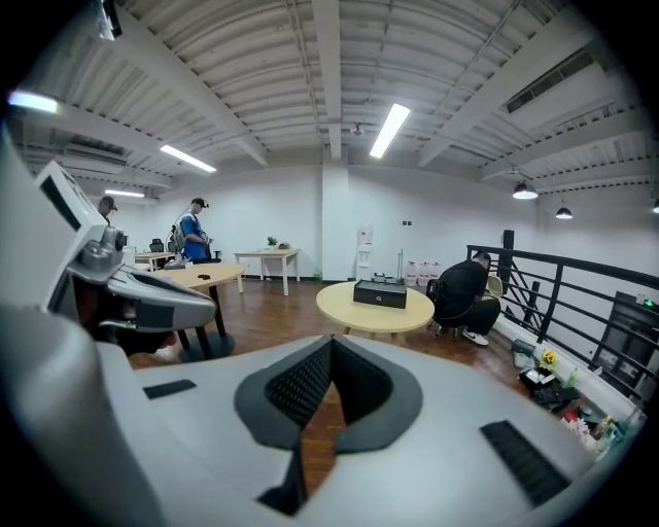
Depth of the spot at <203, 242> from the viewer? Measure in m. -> 1.96m
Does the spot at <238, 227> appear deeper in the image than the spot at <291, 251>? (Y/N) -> Y
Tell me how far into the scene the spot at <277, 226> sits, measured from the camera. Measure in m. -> 3.37m
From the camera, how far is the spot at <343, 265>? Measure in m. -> 3.25m
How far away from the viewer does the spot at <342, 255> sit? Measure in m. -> 3.22m
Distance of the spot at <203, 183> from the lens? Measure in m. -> 3.25m
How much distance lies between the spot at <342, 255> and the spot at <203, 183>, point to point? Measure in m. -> 4.16m
